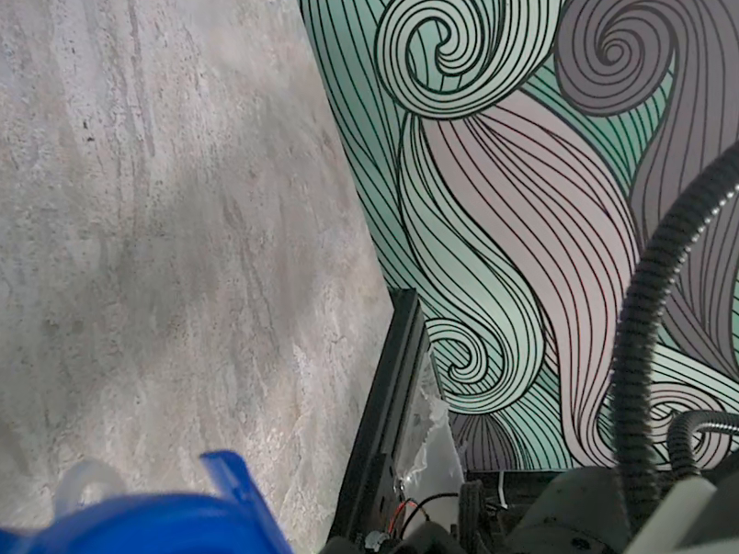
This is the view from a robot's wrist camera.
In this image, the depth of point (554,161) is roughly 23.7 inches.
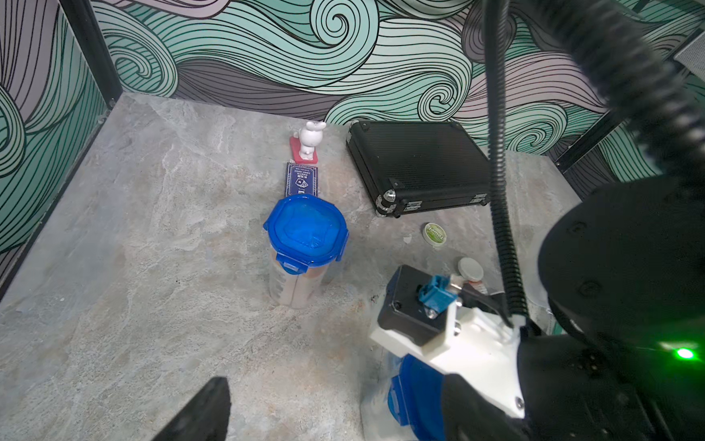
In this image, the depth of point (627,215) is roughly 4.0 inches.
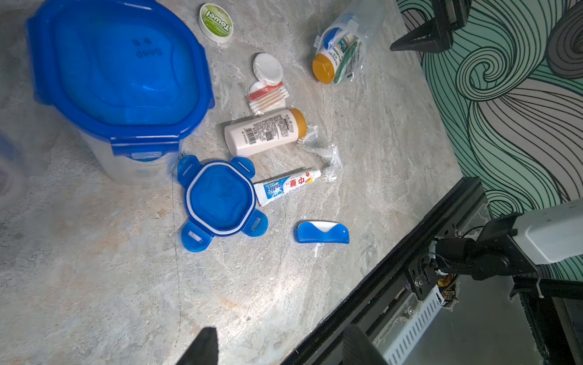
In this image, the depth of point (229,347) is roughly 10.1 inches.
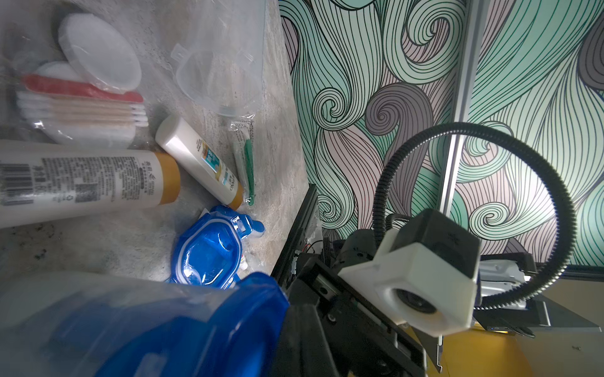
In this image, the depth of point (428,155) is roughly 24.6 inches.
